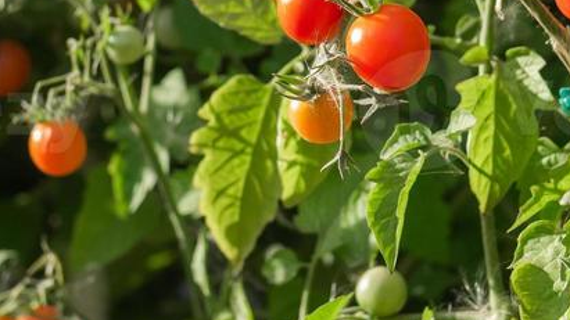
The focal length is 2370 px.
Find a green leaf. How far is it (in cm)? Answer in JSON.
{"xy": [237, 164], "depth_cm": 90.7}
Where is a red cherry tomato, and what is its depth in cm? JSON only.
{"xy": [389, 47], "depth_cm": 72.8}
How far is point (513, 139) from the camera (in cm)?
80.3
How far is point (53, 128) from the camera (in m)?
0.974
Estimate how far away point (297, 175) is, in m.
0.870
